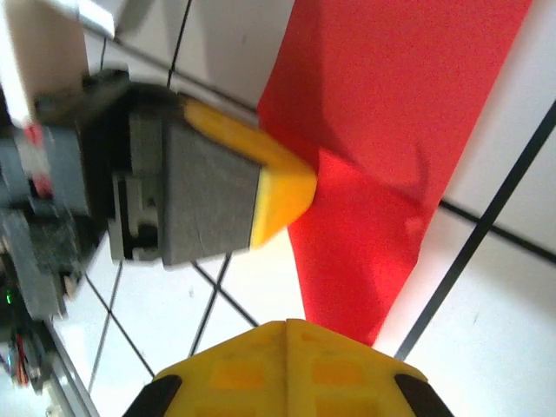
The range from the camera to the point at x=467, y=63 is 117 mm.
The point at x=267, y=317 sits 177 mm from the camera.
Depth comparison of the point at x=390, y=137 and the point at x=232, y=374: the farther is the point at x=390, y=137.
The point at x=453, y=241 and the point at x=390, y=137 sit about 46 mm from each other.
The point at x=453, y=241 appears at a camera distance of 122 mm.
